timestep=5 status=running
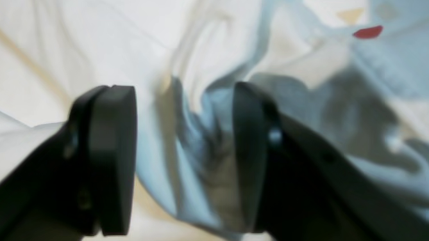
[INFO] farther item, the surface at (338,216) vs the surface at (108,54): the surface at (108,54)
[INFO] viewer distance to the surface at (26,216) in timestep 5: 6.3 centimetres
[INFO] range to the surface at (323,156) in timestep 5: 8.0 centimetres
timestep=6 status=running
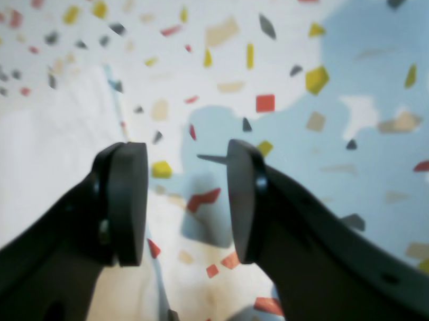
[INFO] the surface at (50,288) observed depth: 6.1 centimetres
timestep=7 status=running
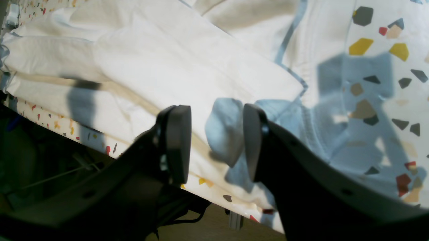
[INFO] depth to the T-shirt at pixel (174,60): 21.1 centimetres
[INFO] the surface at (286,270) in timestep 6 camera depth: 8.0 centimetres
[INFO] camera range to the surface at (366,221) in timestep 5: 6.2 centimetres
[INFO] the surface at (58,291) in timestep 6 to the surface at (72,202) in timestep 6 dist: 2.3 centimetres
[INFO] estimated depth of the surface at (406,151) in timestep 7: 14.5 centimetres
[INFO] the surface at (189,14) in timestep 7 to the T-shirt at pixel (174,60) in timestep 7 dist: 5.6 centimetres
